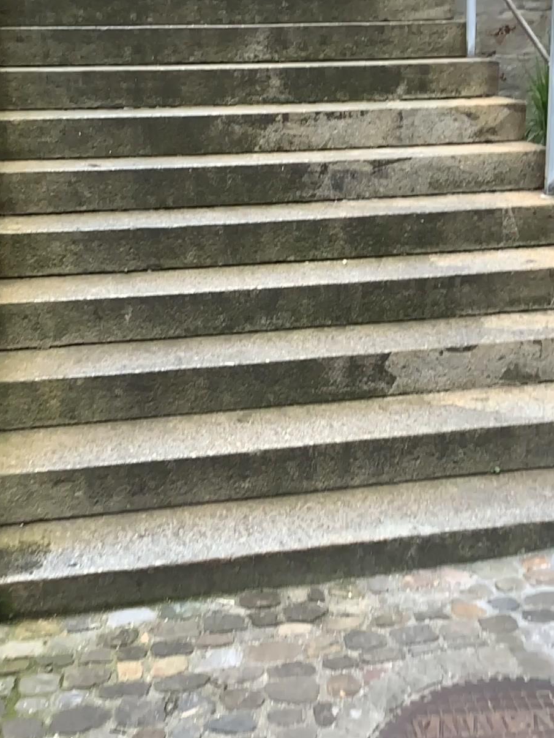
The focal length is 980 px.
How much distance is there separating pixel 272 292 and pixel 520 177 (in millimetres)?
1321

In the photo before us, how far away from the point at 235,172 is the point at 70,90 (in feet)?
2.92

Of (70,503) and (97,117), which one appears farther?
(97,117)

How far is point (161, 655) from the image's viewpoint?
2.42 metres

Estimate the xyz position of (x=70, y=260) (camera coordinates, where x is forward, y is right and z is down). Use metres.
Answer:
(3.54, -0.75, -0.39)

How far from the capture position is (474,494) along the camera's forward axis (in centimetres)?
297

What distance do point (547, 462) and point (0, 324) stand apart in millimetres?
1846

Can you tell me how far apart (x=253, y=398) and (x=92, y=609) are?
920mm

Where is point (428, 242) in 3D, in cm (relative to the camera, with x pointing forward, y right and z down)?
(377, 58, -49)

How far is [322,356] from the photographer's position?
131 inches

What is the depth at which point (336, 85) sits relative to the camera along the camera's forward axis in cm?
454

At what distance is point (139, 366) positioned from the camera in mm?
3256

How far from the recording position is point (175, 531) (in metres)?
2.78

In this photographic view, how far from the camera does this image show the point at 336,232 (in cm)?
376

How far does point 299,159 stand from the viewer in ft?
13.3

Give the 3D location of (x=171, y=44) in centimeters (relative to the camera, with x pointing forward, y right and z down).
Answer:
(463, -50, -153)

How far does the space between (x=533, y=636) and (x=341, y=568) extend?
0.56 meters

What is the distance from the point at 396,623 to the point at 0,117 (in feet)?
8.81

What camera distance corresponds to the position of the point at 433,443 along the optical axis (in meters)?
3.12
